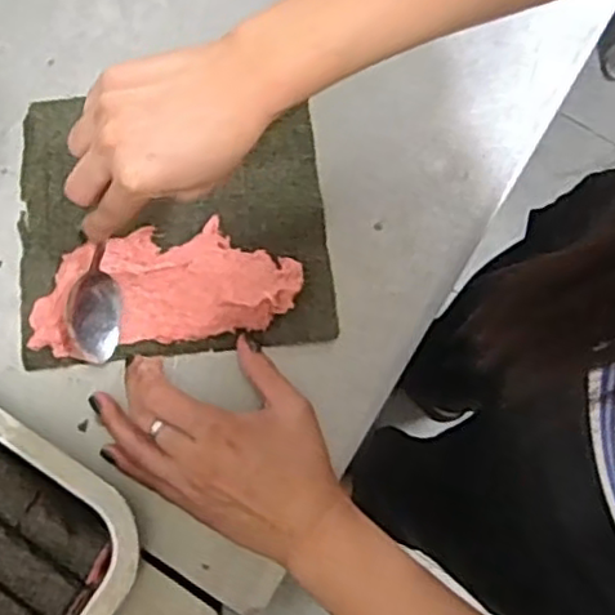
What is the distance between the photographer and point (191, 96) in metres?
0.368

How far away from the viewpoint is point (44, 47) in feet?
1.676

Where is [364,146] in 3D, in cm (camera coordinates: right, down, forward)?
(3.7, -11.0, 52.1)

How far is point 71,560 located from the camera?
16.78 inches

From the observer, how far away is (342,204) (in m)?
0.510

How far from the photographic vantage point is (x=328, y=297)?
1.626 feet

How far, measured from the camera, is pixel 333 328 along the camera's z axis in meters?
0.492

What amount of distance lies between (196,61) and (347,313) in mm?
194

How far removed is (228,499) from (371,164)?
235 mm

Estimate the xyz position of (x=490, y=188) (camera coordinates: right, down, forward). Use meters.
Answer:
(0.119, -0.080, 0.523)

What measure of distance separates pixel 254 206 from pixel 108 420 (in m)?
0.161

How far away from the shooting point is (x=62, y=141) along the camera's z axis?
491mm

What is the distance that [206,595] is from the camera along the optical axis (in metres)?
0.461

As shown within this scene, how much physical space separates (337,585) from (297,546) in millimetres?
29

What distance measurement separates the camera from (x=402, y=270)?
50.9cm

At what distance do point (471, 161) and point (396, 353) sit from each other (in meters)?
0.142

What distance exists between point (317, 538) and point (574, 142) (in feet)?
3.834

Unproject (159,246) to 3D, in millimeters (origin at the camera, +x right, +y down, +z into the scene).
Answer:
(-95, -40, 484)
